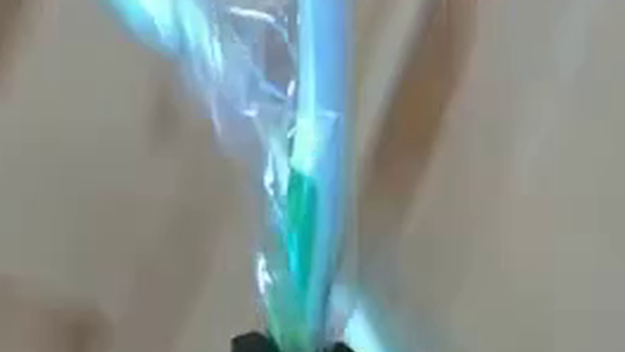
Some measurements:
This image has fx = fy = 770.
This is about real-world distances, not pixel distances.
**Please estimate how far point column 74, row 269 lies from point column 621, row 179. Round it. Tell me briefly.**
Looks like 15 centimeters.

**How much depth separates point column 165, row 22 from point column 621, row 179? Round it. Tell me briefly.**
4 centimeters behind.

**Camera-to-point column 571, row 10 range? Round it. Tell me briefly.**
Estimated at 22 centimeters.

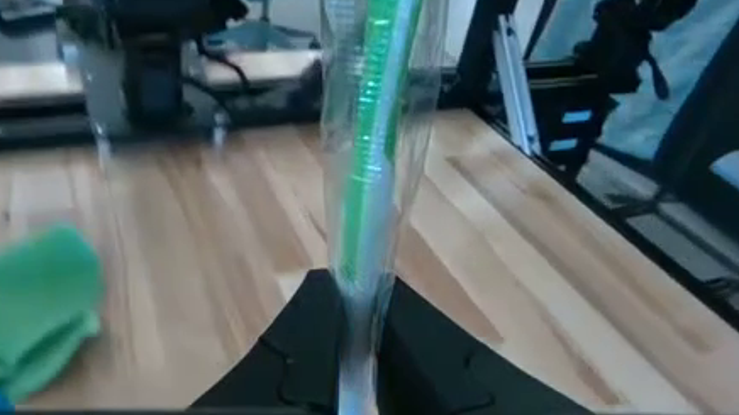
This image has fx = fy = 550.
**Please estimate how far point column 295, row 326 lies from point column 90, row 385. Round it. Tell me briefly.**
Looks like 28 centimeters.

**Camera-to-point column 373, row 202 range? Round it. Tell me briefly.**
Estimated at 9 centimeters.

